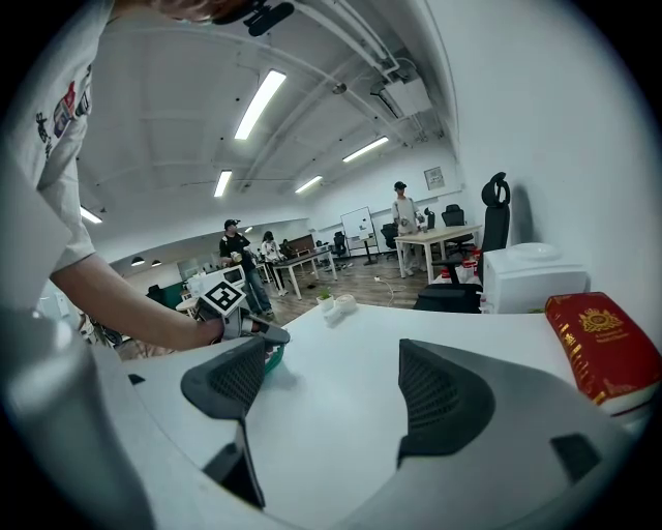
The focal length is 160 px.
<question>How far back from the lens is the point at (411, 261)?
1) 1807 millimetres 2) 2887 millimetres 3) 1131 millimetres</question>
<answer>2)</answer>
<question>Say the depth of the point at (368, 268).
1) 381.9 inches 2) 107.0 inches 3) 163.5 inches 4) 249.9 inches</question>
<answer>3)</answer>
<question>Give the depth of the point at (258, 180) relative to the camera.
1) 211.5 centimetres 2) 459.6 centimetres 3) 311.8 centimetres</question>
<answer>2)</answer>
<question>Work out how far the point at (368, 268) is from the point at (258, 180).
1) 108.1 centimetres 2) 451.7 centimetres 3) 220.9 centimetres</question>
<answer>2)</answer>
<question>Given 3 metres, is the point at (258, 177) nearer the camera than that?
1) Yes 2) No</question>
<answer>2)</answer>
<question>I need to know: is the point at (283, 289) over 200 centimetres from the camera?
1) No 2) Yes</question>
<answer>2)</answer>
